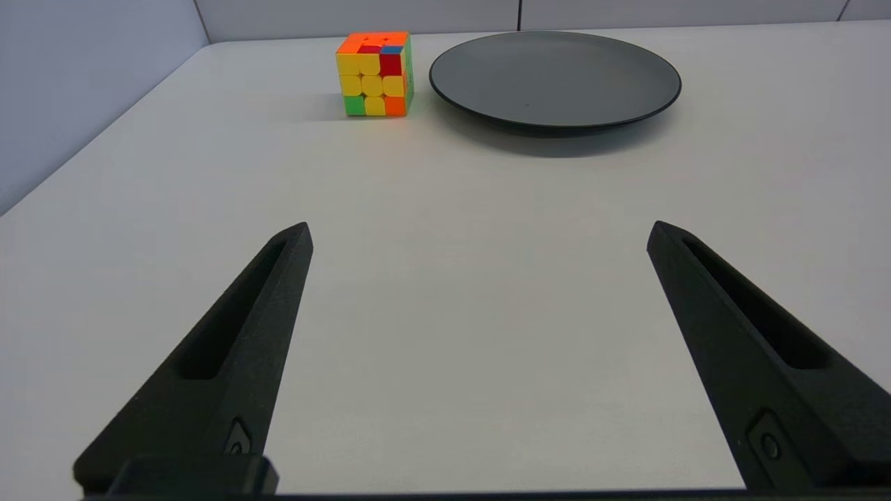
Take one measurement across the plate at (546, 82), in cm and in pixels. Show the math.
Actual span ≈ 22.1 cm
Opposite edges: (429, 77), (680, 87)
Span in pixels = √((680 - 429)² + (87 - 77)²) = 251 px
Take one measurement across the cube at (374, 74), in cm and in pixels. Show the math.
Actual span ≈ 7.4 cm
Opposite edges: (373, 33), (376, 115)
Span in pixels = √((376 - 373)² + (115 - 33)²) = 82 px
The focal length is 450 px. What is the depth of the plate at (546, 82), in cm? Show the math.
Depth = focal length × actual span / span in pixels = 450 × 22.1 / 251 = 39.6 cm
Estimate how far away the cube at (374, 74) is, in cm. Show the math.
Depth = focal length × actual span / span in pixels = 450 × 7.4 / 82 = 40.6 cm
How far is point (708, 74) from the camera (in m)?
0.459
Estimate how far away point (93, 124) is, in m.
0.398
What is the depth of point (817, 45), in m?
0.516
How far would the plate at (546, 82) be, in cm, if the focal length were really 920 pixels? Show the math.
Depth = focal length × actual span / span in pixels = 920 × 22.1 / 251 = 81.0 cm
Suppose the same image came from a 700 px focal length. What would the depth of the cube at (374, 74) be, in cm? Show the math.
Depth = focal length × actual span / span in pixels = 700 × 7.4 / 82 = 63.2 cm
